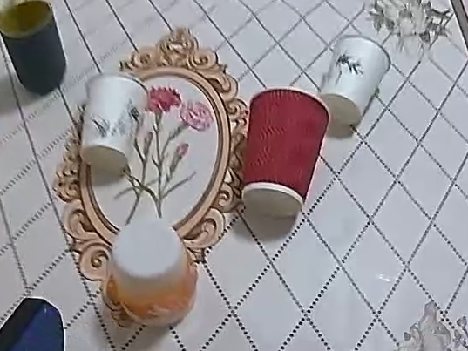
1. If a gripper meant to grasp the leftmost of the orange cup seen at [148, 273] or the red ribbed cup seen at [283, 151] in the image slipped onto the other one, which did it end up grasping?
the red ribbed cup
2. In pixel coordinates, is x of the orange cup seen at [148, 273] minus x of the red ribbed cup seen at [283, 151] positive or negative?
negative
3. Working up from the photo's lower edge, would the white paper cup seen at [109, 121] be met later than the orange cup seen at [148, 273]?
yes
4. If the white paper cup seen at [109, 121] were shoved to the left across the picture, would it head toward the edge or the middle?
the edge
